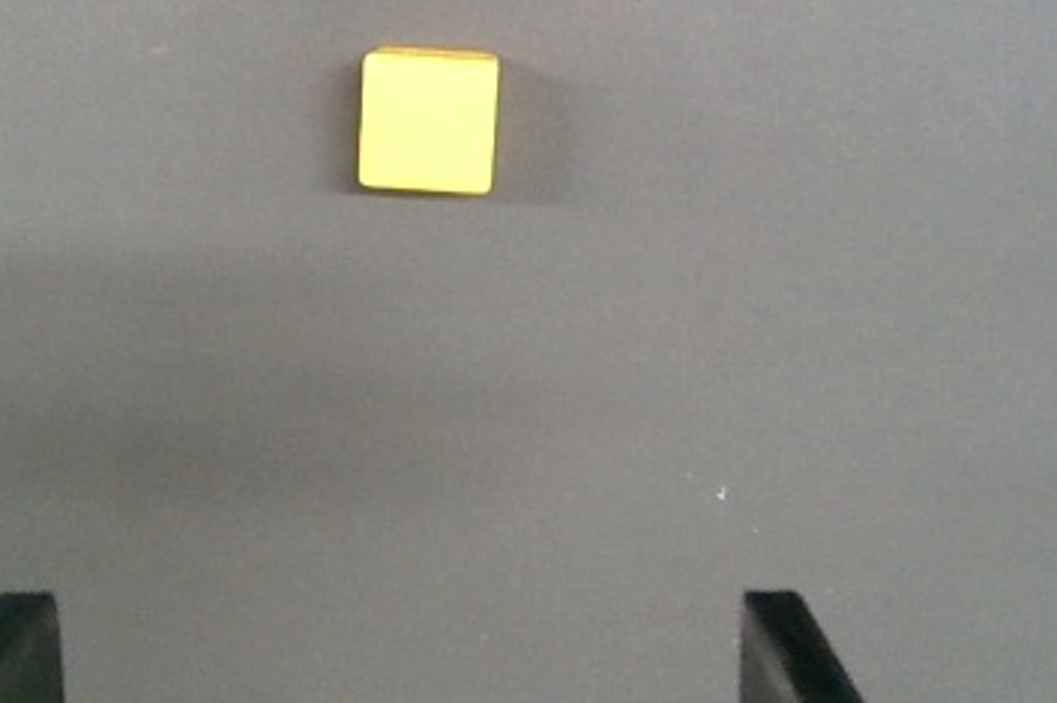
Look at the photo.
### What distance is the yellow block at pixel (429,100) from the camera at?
440 millimetres

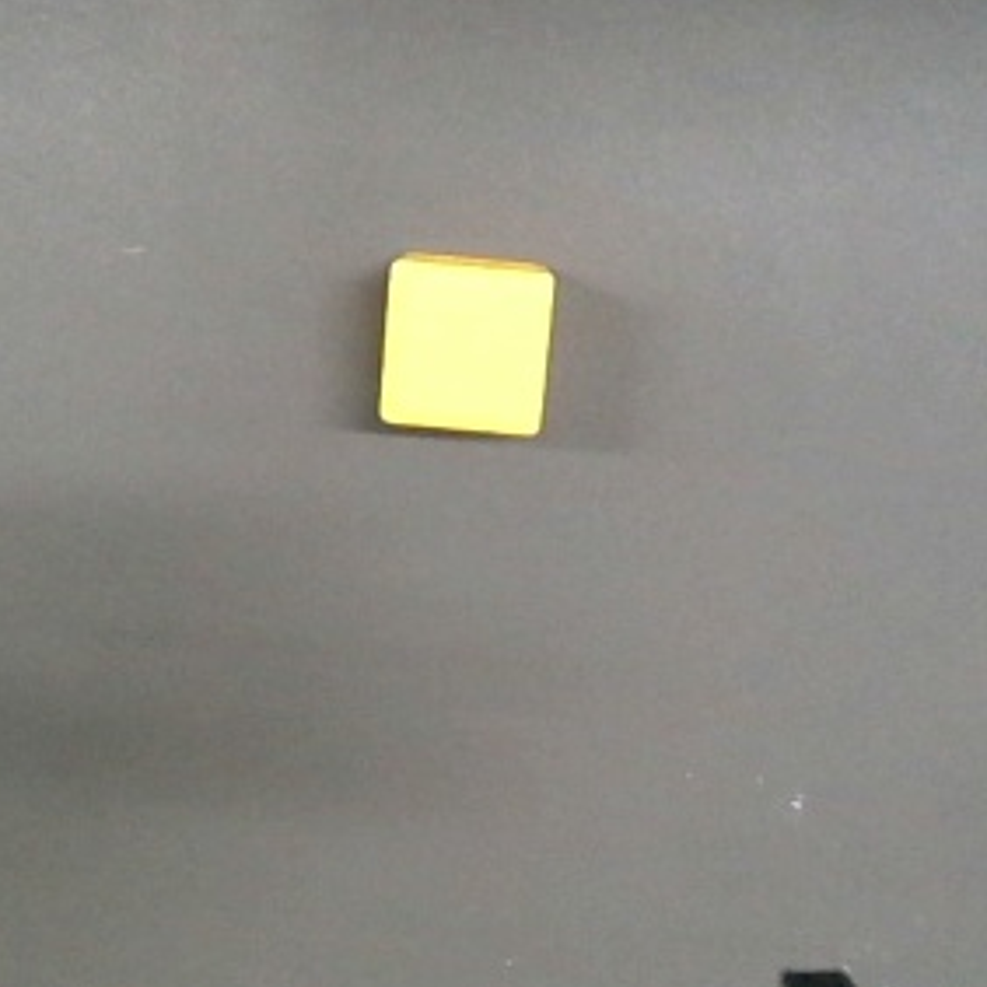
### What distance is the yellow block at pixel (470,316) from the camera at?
421 millimetres

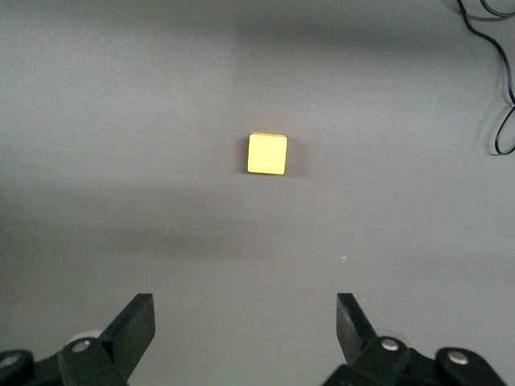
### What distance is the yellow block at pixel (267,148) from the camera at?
425 millimetres

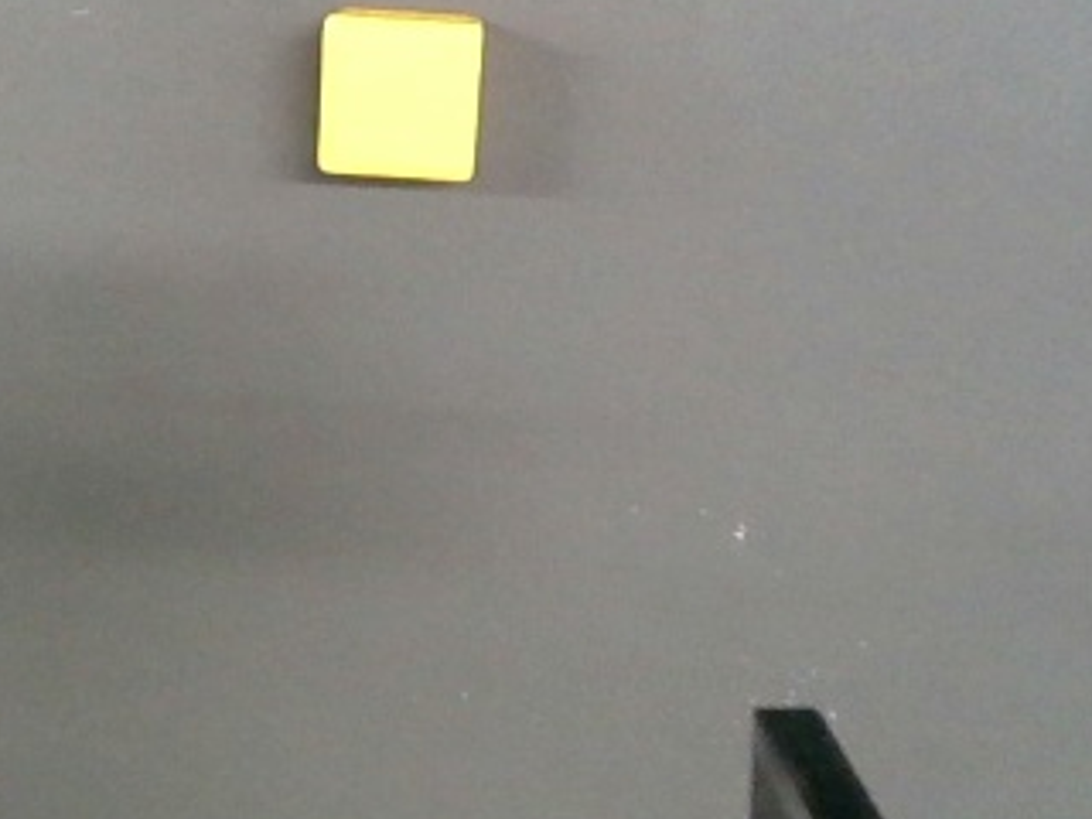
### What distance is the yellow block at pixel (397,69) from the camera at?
423 millimetres

